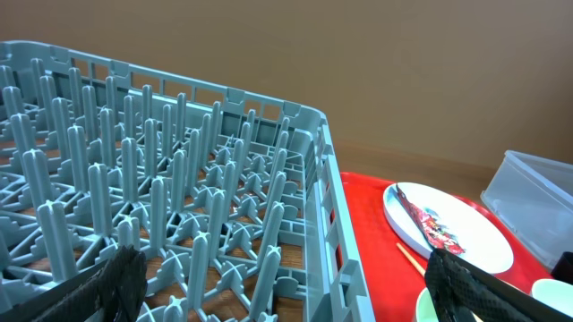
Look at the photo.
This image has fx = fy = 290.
Q: Along the viewing direction, how far away is the surface at [218, 95]? Answer in centimetres. Reply in plain English.
A: It's roughly 46.9 cm from the lens.
Q: For the surface at [463, 56] and the surface at [162, 250], how much farther from the camera is the first? Answer in centimetres. Reply in plain English.
A: That's about 31.4 cm.
Q: What's the depth to the surface at [502, 132]? Answer in centimetres. Reply in plain English.
A: Around 68.6 cm.
Q: Tell me which of the surface at [235, 117] and the surface at [414, 153] is more distant from the lens. Reply in plain English.
A: The surface at [414, 153] lies farther out.
Q: Please estimate how far the surface at [235, 117] lies from the surface at [162, 250]. Answer in centimetres. Reply in plain English.
A: Somewhere around 26.5 cm.
Q: What's the range from the camera to the surface at [140, 129]? Answer in centimetres. Reply in plain English.
A: Around 42.9 cm.
